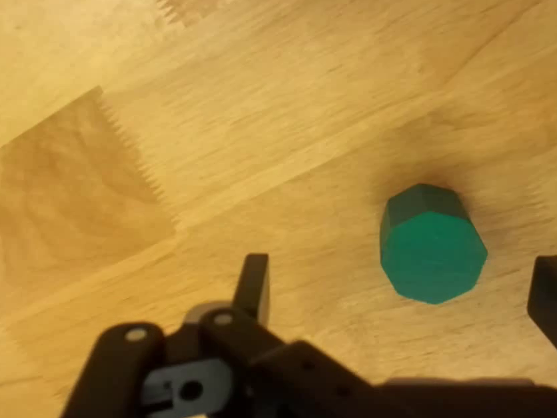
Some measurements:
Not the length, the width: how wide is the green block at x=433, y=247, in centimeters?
3.6
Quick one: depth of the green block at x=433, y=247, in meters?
0.183
